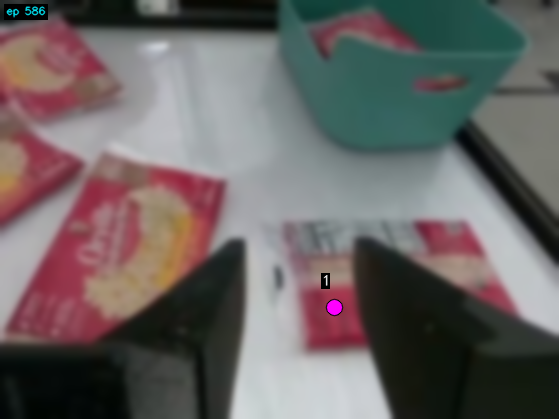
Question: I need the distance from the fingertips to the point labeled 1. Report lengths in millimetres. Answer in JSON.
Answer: {"answer_mm": 197}

